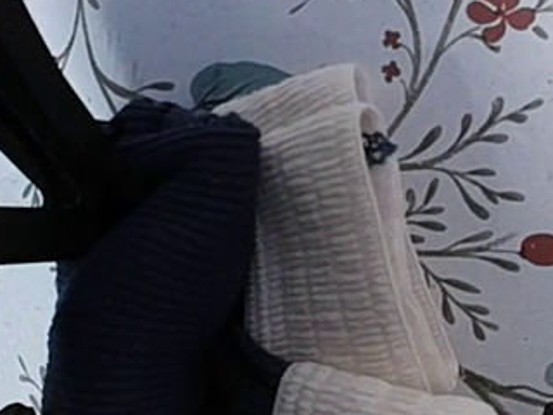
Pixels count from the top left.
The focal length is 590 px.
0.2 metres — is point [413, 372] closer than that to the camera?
yes

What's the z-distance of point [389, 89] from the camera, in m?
0.114 metres.

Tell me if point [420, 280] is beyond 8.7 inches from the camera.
no

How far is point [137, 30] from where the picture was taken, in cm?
Estimated at 14.1 centimetres.

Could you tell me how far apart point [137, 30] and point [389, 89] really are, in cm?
Looks like 6.7 centimetres.

